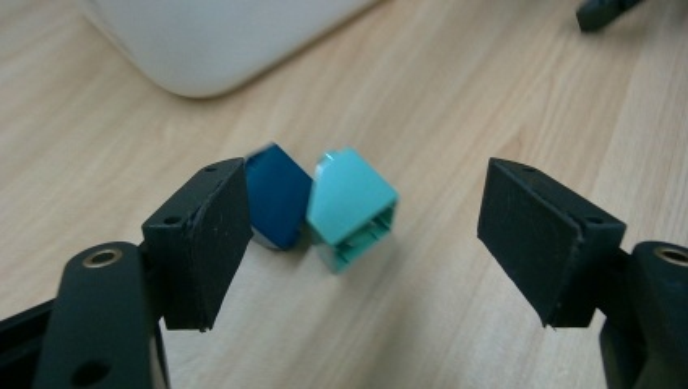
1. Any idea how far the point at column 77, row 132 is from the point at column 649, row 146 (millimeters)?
That's roughly 294 mm.
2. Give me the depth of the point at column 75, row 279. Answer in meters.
Depth: 0.060 m.
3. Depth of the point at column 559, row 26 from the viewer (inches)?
Close to 8.7 in.
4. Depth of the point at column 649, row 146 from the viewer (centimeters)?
Depth: 17.1 cm.
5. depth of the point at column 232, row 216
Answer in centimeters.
Roughly 9.1 cm.
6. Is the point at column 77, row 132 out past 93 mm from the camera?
Yes
